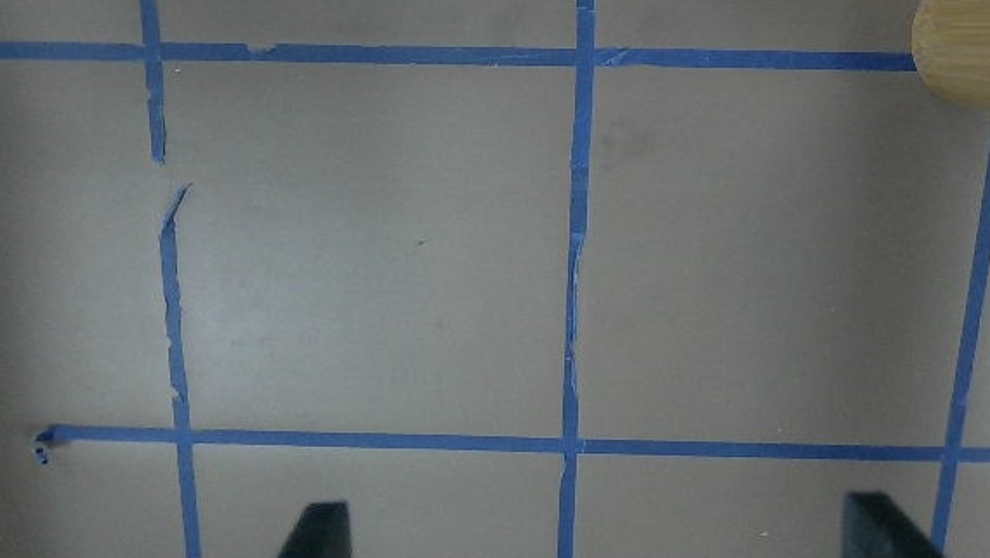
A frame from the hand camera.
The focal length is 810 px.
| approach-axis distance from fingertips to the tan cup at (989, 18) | 22.7 cm |
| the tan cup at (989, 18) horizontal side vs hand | Right |
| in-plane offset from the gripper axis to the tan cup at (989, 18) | Right: 19.8 cm, up: 12.8 cm |
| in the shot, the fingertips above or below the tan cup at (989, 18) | Below |
